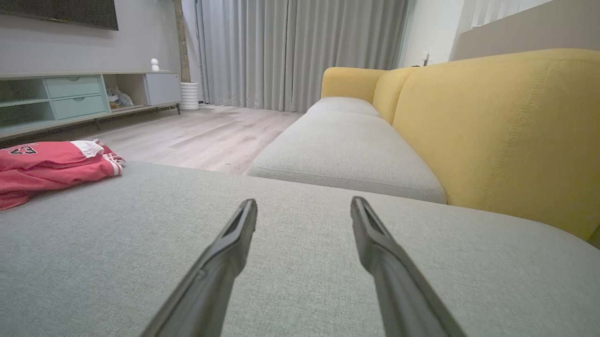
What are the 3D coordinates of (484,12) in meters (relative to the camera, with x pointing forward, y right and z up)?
(1.301, 1.086, 1.034)

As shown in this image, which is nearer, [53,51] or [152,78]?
[53,51]

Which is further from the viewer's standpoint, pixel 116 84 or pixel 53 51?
pixel 116 84

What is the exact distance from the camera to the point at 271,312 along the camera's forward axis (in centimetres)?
20.6

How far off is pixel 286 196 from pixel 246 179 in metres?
0.113

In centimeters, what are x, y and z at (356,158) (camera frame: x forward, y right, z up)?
(68.2, 16.6, 8.4)

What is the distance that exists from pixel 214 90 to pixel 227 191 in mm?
3887

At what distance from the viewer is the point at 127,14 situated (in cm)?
231.3

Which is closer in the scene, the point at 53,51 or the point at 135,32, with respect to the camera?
the point at 53,51

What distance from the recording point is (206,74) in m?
3.643

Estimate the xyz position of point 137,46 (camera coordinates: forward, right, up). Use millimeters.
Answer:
(2499, -1815, 1570)

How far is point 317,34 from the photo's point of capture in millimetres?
3188

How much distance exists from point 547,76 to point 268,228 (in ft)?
1.967

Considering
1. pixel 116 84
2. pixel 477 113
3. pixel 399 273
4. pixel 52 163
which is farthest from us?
pixel 116 84

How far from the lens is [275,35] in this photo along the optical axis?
327.7cm

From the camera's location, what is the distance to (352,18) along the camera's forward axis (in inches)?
119.97

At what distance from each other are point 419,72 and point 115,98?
2.606 meters

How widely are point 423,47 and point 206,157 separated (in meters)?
2.114

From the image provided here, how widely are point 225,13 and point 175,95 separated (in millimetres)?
1550

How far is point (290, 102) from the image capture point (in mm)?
3626

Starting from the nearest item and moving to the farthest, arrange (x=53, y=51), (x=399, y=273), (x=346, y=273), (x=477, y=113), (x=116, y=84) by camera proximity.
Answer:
1. (x=399, y=273)
2. (x=346, y=273)
3. (x=477, y=113)
4. (x=53, y=51)
5. (x=116, y=84)

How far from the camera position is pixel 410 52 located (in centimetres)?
249.8

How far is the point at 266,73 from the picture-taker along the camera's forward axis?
11.495 ft
